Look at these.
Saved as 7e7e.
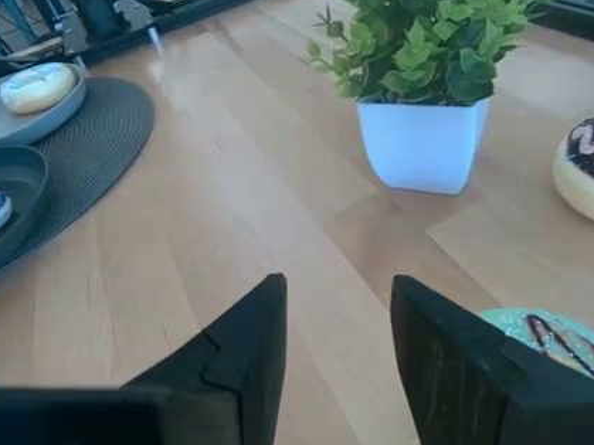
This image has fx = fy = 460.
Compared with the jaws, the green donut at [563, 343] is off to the right.
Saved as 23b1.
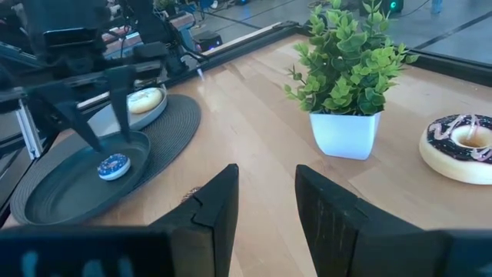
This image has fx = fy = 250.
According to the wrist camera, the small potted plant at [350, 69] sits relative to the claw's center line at 3 cm up.
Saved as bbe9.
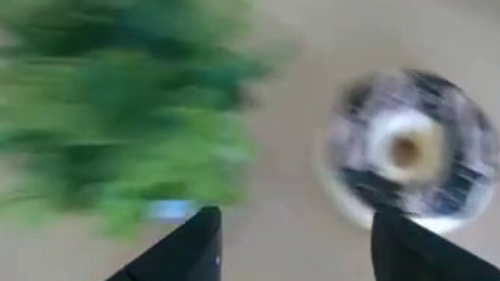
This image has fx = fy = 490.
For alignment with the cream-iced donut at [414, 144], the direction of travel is right.
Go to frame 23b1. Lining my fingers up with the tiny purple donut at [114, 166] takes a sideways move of 21 cm to the left.
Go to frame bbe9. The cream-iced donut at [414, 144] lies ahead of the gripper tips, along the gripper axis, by 12 cm.
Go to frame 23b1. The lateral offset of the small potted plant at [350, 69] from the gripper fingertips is 8 cm to the right.
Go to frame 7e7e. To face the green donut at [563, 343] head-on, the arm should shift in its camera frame down.
